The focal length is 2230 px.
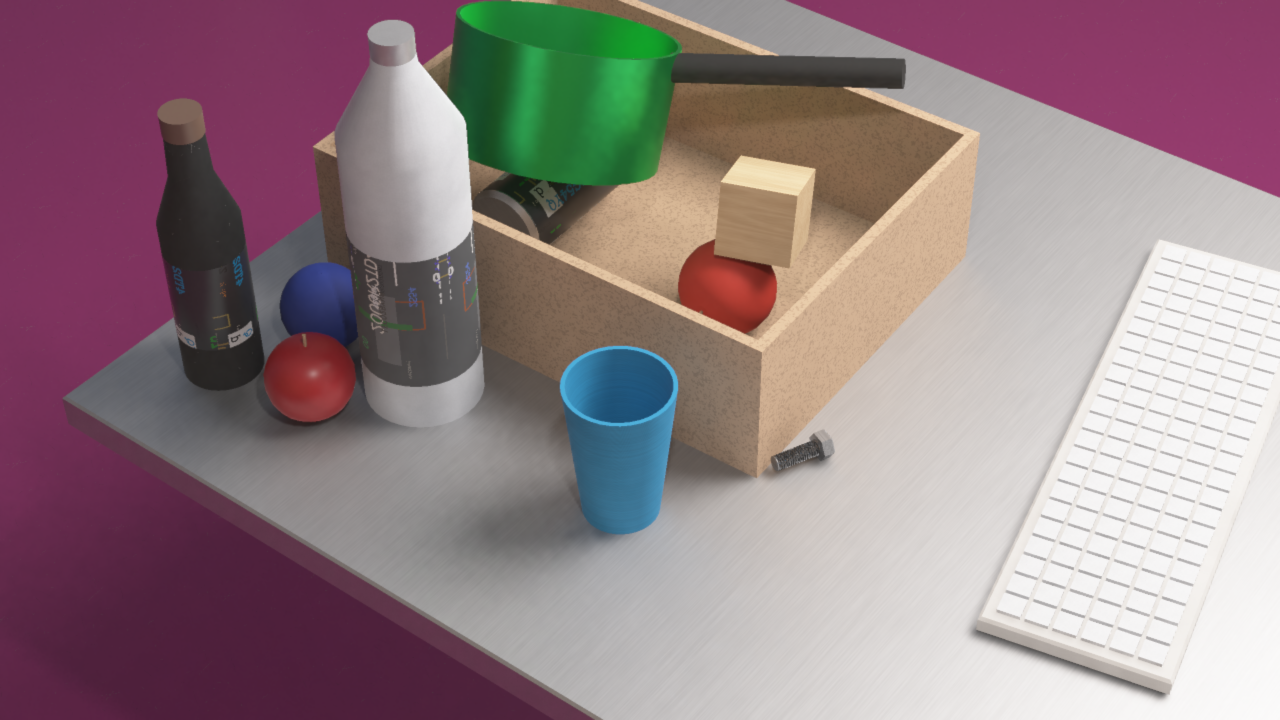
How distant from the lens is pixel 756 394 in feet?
4.998

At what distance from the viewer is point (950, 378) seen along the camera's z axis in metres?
1.651

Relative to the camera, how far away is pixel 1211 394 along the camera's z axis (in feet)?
5.303

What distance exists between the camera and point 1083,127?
188.1 cm

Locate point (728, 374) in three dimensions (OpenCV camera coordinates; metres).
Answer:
(0.061, 0.010, 1.529)

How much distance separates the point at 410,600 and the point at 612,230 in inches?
16.16

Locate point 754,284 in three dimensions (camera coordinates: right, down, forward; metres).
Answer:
(0.084, -0.055, 1.636)

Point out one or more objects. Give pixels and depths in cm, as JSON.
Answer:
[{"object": "bolt", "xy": [805, 451], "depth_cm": 157.6}, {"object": "cup", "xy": [619, 451], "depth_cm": 146.9}]

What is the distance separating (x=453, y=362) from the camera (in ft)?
5.201

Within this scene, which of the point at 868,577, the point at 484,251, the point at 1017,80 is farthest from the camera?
the point at 1017,80

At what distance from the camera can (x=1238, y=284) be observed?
170.3 cm

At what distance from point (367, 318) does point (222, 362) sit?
0.134 meters

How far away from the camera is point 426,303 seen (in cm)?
153.9

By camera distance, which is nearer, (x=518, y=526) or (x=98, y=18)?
(x=518, y=526)

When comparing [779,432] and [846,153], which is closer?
[779,432]

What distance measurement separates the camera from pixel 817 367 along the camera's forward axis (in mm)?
1589

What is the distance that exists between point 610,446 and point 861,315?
253 millimetres

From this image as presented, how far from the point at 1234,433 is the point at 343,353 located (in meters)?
0.637
